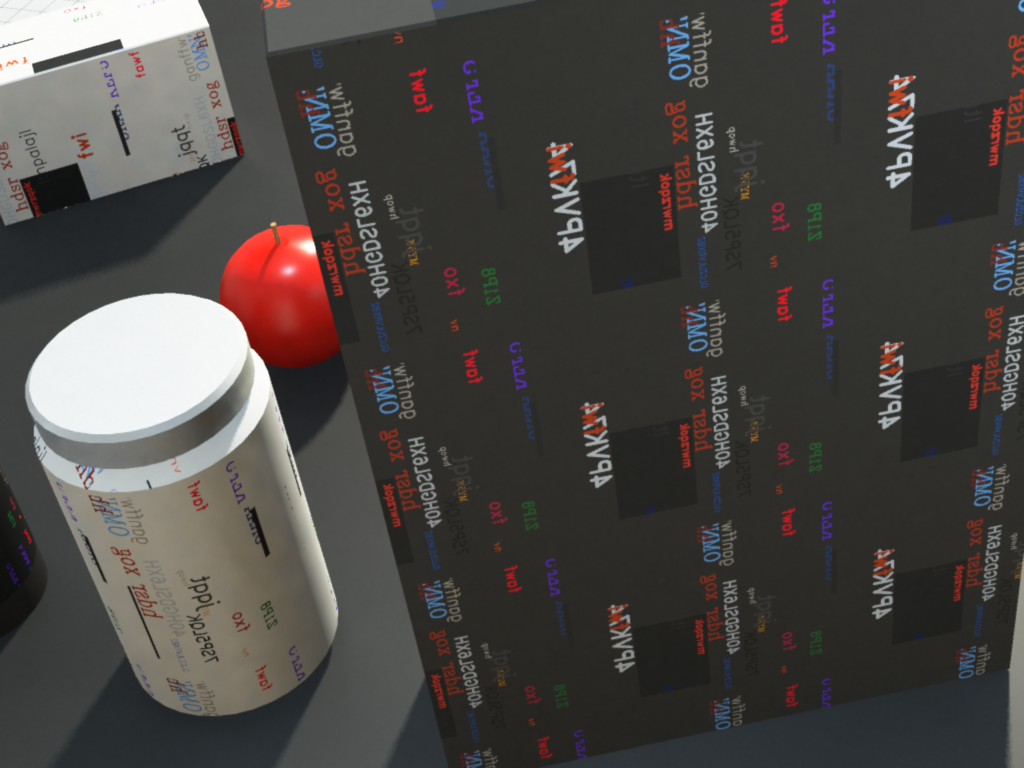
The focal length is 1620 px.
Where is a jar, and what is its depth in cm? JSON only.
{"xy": [184, 501], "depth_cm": 50.6}
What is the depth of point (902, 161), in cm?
40.8
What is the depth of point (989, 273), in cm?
43.7
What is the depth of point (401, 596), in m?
0.613
